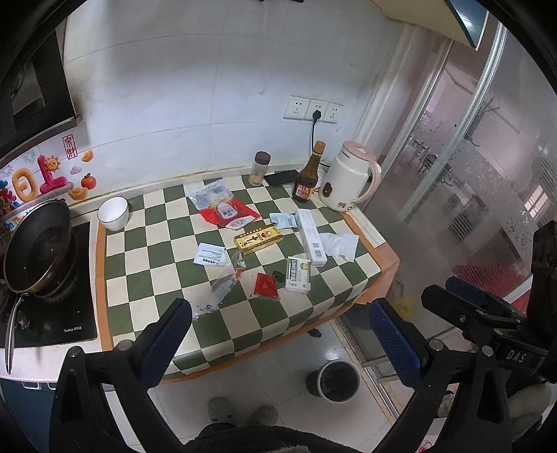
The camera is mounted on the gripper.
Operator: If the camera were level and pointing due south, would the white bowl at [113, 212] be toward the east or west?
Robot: east
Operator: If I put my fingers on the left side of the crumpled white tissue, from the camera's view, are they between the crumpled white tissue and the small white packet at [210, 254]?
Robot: yes
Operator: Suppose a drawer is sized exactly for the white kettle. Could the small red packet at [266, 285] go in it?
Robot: yes
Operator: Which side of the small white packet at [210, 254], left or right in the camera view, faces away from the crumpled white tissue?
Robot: left
